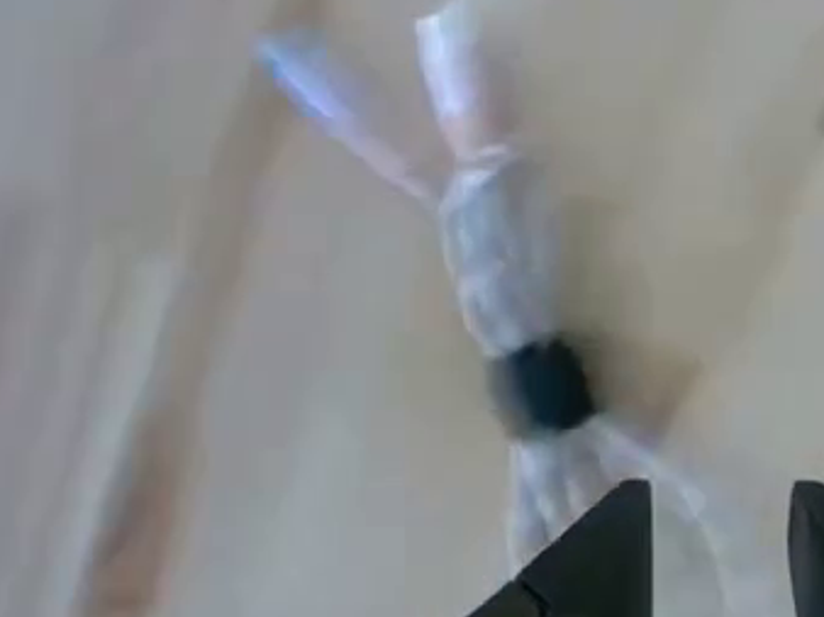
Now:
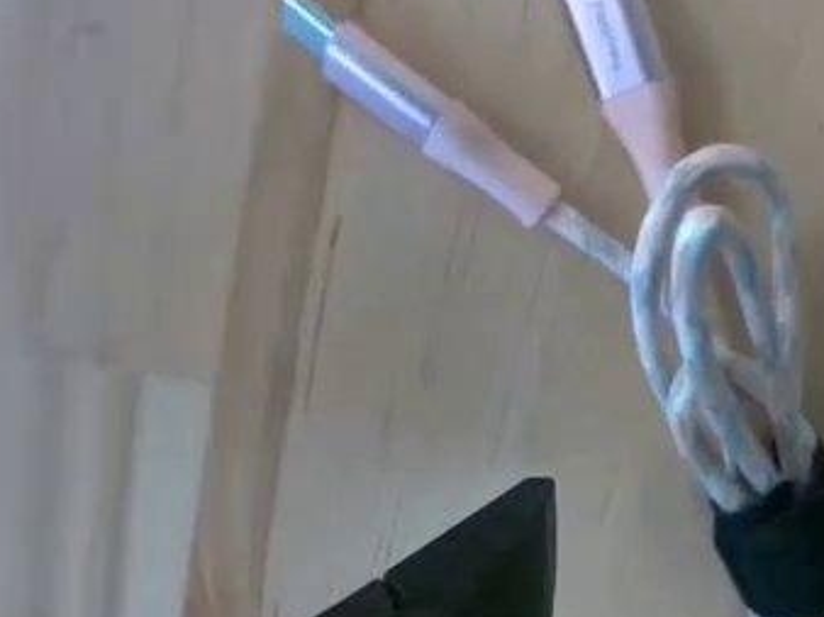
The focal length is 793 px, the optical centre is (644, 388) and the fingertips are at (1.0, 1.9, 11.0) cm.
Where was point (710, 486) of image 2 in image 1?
[485, 344]
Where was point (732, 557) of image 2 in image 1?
[497, 395]
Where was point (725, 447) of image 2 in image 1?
[496, 321]
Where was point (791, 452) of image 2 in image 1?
[539, 332]
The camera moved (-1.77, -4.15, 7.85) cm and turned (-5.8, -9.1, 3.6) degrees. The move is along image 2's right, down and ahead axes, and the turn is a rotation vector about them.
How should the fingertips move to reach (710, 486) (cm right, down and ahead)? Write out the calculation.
In image 1: (485, 344)
Lens distortion: small
With the camera's turn undone = (485, 344) rotated by (5.8, 9.1, -3.6) degrees = (607, 270)
Disparity in y = 270 - 486 = -216 px
Pixels from centre = 270 - 388 = -118 px
Depth = (focal length × move down - pixels from centre × move ahead) / disparity = (793 × (-4.15) - (-118) × 7.85) / (-216) = (-3290.95 - (-926.3)) / (-216) = -2364.65 / (-216) = 10.9 cm
Right of the camera = (x - centre x) × depth / focal length = (710 - 644) × 10.9 / 793 = 0.9 cm
Down from the camera = (y - centre y) × depth / focal length = (486 - 388) × 10.9 / 793 = 1.3 cm
Offset = (right, down, depth) - fingertips = (0.9, 1.3, 10.9) - (1.0, 1.9, 11.0) = (-0.1, -0.6, -0.1) cm
Between the fingers? yes
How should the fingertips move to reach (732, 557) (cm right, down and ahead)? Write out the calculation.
In image 1: (497, 395)
Lens distortion: small
With the camera's turn undone = (497, 395) rotated by (5.8, 9.1, -3.6) degrees = (623, 320)
Disparity in y = 320 - 557 = -237 px
Pixels from centre = 320 - 388 = -68 px
Depth = (focal length × move down - pixels from centre × move ahead) / disparity = (793 × (-4.15) - (-68) × 7.85) / (-237) = (-3290.95 - (-533.8)) / (-237) = -2757.15 / (-237) = 11.6 cm
Right of the camera = (x - centre x) × depth / focal length = (732 - 644) × 11.6 / 793 = 1.3 cm
Down from the camera = (y - centre y) × depth / focal length = (557 - 388) × 11.6 / 793 = 2.5 cm
Offset = (right, down, depth) - fingertips = (1.3, 2.5, 11.6) - (1.0, 1.9, 11.0) = (0.3, 0.6, 0.6) cm
Between the fingers? yes
